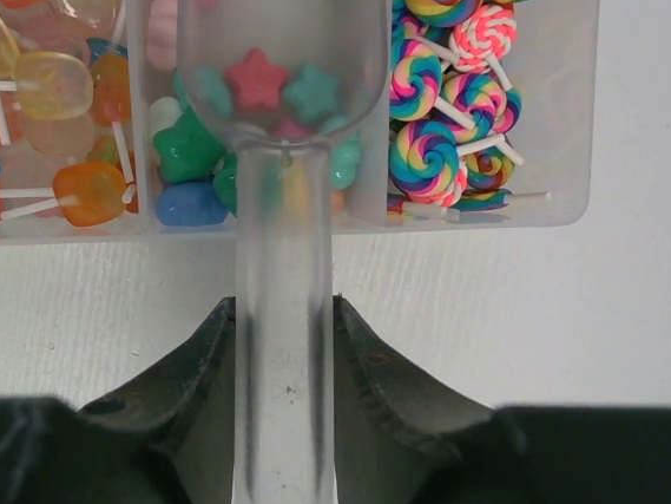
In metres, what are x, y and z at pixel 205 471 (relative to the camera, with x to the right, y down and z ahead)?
(-0.019, 0.033, 0.074)

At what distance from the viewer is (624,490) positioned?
0.032 meters

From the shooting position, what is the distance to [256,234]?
0.130 m

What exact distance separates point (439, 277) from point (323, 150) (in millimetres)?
112

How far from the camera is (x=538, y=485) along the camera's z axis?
0.032 m

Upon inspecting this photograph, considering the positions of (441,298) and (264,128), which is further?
(441,298)

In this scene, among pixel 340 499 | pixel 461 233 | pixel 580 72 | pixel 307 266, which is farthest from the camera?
pixel 461 233

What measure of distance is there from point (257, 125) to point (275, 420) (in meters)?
0.074

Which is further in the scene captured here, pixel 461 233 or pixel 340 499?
pixel 461 233

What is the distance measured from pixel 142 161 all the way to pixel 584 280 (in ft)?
0.681

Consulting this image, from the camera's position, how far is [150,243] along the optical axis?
192 mm

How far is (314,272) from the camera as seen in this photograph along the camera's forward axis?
12.9 cm

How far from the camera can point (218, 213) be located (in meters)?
0.162

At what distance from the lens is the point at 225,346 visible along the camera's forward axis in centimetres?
10.4

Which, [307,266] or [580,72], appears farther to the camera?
[580,72]

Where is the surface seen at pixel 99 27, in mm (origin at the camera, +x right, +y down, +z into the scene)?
(-78, -74, 160)

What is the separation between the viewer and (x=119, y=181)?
159mm

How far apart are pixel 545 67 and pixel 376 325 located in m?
0.119

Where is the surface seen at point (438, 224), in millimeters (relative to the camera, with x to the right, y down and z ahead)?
(35, -10, 182)

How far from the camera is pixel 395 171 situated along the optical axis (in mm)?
181

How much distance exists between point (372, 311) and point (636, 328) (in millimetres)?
141

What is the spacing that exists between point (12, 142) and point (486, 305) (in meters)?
0.200

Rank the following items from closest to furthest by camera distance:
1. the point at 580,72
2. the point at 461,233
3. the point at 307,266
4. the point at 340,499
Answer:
the point at 340,499 → the point at 307,266 → the point at 580,72 → the point at 461,233
